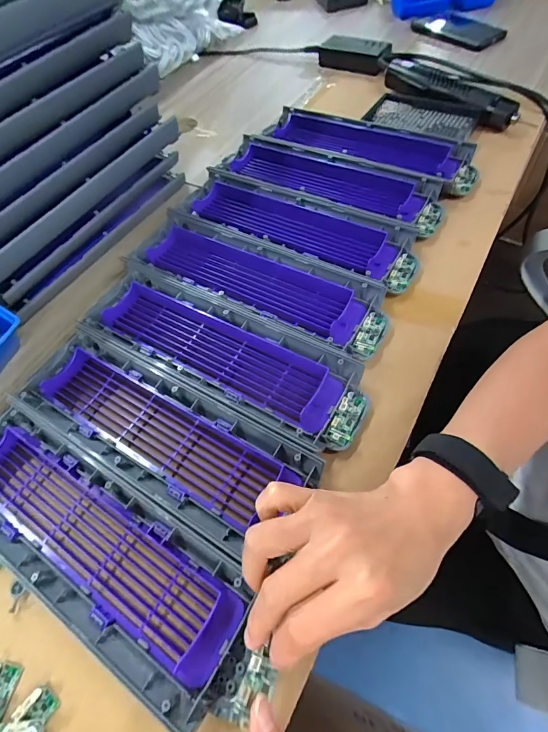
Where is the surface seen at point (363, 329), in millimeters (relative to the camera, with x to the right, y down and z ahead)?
(82, -34, 350)

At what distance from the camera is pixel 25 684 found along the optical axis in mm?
245

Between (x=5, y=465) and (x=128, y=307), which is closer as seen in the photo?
(x=5, y=465)

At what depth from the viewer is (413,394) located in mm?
323

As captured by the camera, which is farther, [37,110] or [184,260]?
[37,110]

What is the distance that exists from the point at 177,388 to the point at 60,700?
21.4 centimetres

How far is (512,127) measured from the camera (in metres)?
0.516

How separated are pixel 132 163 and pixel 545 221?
916 mm

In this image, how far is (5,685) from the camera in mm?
243

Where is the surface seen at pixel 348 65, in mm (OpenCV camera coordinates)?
(141, -567, 717)

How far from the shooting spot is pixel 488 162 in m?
0.484

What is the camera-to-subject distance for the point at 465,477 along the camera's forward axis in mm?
239

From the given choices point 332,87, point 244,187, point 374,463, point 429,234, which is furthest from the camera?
point 332,87

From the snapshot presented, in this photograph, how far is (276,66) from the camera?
77.5 centimetres

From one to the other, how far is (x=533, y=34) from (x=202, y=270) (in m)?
0.821

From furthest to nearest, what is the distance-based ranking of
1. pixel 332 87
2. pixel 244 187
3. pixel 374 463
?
pixel 332 87, pixel 244 187, pixel 374 463

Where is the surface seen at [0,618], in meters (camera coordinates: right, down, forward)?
(-0.192, 0.178, 0.268)

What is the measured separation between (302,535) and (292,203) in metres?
0.363

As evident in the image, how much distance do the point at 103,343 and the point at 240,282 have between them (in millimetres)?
148

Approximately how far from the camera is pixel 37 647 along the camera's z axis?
0.839 feet

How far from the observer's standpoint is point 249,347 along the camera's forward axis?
352 millimetres

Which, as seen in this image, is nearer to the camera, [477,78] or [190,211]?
[190,211]

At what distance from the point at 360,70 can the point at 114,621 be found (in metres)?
0.911
